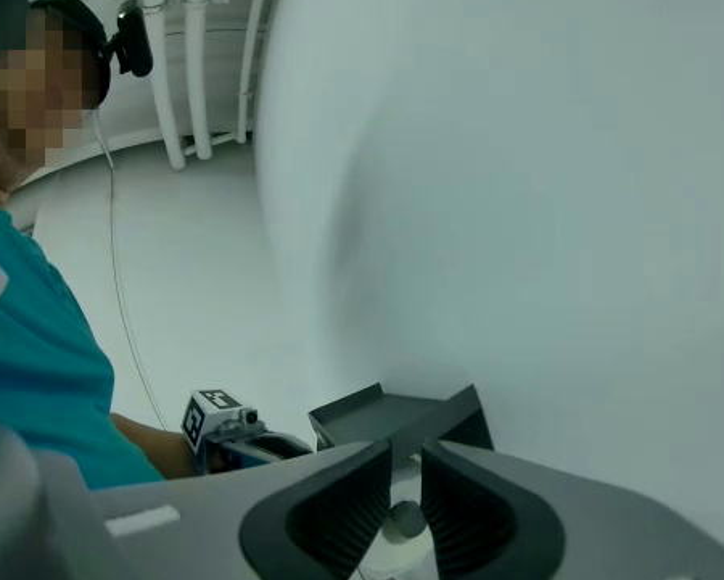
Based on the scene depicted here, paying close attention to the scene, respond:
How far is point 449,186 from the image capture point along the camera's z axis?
0.504 ft

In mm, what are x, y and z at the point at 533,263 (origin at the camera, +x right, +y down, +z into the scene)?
(89, -16, 109)

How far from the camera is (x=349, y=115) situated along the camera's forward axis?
26.0 centimetres

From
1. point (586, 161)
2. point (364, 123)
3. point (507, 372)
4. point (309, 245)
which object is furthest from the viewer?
point (309, 245)

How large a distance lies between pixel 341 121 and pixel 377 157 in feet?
0.344

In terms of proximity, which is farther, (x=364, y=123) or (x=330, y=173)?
(x=330, y=173)

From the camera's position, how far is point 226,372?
0.996 metres

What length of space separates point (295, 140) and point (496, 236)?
499mm

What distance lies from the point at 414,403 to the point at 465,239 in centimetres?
16.7

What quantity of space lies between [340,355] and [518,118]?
428 mm

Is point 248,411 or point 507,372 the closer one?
point 507,372

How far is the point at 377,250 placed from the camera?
25.8cm

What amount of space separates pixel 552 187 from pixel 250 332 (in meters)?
1.183

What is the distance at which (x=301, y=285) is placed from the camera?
0.631m

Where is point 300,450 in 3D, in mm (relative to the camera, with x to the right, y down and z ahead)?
(-91, 211, 289)

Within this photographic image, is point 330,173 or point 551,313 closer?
point 551,313

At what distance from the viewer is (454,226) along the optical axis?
6.15 inches

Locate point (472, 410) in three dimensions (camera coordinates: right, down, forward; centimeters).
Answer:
(7.9, 8.8, 15.2)

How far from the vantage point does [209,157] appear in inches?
47.40

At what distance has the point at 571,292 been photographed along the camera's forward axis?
0.091m

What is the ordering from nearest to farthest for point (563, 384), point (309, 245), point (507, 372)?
point (563, 384) < point (507, 372) < point (309, 245)

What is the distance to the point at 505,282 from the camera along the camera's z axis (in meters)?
0.126

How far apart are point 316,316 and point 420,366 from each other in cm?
37.6
